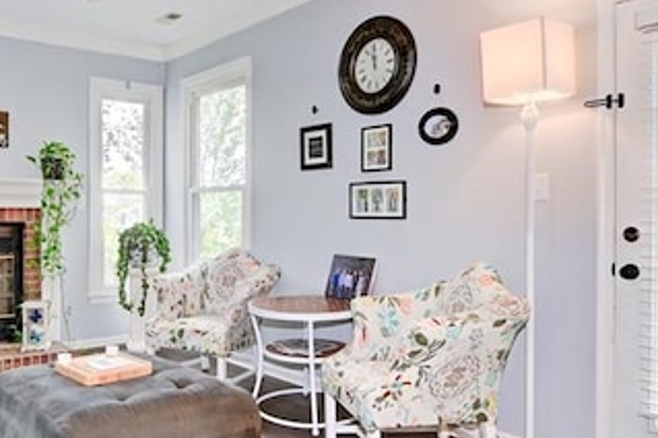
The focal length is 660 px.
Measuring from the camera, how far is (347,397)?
3.03 meters

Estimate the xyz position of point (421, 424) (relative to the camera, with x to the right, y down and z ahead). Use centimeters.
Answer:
(39, 91, 297)

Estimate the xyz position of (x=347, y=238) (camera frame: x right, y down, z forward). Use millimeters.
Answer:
(102, 131, 4375)

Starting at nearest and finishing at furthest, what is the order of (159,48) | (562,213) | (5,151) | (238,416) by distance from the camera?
(238,416) < (562,213) < (5,151) < (159,48)

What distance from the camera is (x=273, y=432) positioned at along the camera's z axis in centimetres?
371

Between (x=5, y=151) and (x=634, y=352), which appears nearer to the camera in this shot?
(x=634, y=352)

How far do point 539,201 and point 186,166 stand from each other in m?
3.38

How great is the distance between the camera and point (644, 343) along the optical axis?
10.1 ft

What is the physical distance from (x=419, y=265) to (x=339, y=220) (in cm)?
74

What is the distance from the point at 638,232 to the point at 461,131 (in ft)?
3.46

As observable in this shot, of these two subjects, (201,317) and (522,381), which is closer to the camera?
(522,381)

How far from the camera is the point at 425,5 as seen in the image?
3.92 metres

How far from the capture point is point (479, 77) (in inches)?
145

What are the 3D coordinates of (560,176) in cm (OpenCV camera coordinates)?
(109, -20, 336)

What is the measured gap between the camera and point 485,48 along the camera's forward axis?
128 inches

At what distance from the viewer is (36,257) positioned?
5253 millimetres

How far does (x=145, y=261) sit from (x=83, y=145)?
118 cm

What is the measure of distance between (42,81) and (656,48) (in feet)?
14.8

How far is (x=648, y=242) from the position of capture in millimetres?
3077

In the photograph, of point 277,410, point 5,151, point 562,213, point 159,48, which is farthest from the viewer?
point 159,48

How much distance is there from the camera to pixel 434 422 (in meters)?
2.99

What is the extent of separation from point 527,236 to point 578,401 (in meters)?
0.81
